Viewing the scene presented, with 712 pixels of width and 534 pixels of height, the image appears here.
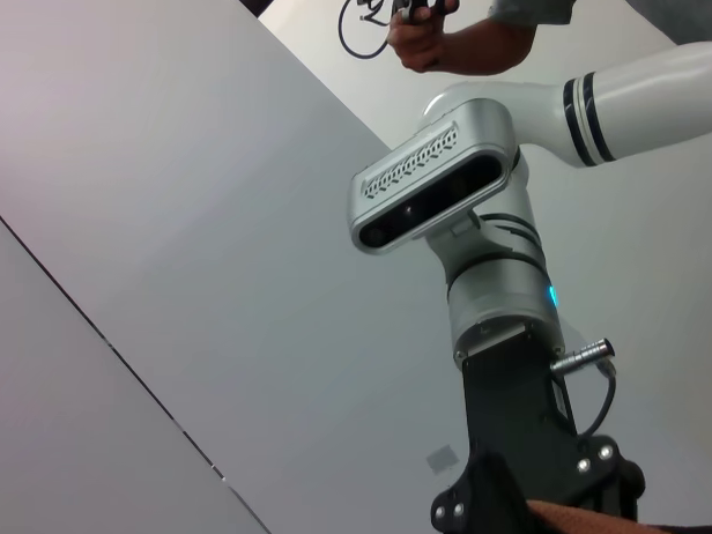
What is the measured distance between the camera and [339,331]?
0.789 metres

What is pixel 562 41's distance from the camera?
167.8 cm

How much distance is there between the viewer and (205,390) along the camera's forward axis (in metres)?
0.784

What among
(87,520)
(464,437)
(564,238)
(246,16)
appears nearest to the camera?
(87,520)

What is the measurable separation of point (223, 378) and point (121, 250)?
0.628 ft

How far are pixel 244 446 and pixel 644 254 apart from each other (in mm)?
1108

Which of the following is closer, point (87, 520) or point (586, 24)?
point (87, 520)

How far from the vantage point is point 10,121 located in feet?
2.769

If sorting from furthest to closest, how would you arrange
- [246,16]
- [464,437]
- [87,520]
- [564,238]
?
[564,238]
[246,16]
[464,437]
[87,520]

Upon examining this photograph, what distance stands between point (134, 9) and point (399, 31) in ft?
1.096

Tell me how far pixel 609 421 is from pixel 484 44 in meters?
0.452

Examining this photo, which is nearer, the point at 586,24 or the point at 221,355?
the point at 221,355

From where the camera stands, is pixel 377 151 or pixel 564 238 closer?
pixel 377 151

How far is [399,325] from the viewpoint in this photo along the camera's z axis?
2.584ft

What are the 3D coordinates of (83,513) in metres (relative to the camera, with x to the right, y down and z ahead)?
(-0.246, 0.223, 0.640)

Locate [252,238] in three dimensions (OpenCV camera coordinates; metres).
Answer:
(-0.119, -0.033, 0.812)

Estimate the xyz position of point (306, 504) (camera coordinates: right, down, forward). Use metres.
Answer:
(-0.053, 0.255, 0.759)

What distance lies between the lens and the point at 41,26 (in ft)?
2.839

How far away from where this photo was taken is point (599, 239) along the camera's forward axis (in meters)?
1.565

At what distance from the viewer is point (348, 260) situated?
31.60 inches

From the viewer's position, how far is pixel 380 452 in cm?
76.6

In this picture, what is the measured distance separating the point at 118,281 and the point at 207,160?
0.571 ft

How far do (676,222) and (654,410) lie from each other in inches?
36.22
